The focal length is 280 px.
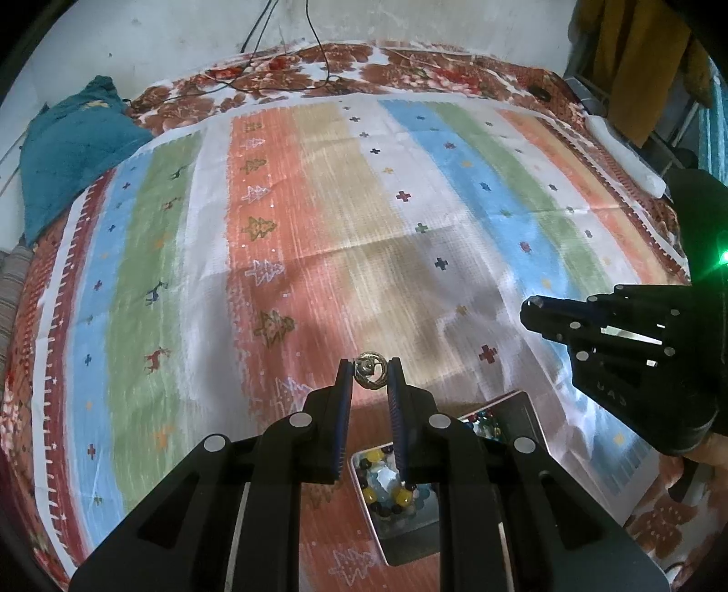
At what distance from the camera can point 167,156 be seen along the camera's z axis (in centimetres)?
38.0

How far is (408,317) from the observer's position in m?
0.274

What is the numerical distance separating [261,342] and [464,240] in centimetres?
26.0

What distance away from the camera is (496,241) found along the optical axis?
331mm

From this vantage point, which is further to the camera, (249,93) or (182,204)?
(249,93)

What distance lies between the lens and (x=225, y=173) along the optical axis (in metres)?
0.356

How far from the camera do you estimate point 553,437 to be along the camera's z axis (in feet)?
0.690

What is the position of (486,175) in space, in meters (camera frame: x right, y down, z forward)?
(0.196, -0.209, 0.403)

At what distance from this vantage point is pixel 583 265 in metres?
0.336

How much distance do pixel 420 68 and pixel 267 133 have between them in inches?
21.54

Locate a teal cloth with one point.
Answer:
[73,150]

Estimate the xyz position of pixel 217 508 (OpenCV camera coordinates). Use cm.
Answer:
(-3.3, 4.6, 4.2)

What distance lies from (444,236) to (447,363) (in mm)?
158

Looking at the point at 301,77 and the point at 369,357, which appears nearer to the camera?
the point at 369,357

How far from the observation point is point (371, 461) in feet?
0.617

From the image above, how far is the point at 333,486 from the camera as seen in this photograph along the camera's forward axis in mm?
192

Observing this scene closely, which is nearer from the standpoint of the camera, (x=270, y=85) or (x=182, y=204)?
(x=182, y=204)

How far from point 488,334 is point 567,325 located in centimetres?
13.9

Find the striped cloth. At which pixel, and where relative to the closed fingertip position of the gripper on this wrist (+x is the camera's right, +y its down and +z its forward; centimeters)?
(319,218), offset (-6.0, -13.5, 19.6)

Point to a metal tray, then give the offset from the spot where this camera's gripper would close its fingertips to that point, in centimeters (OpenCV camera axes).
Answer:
(530,412), offset (12.4, 5.1, 4.4)

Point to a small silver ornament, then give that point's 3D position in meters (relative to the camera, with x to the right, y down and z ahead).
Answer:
[372, 369], at (0.002, 0.031, 0.123)
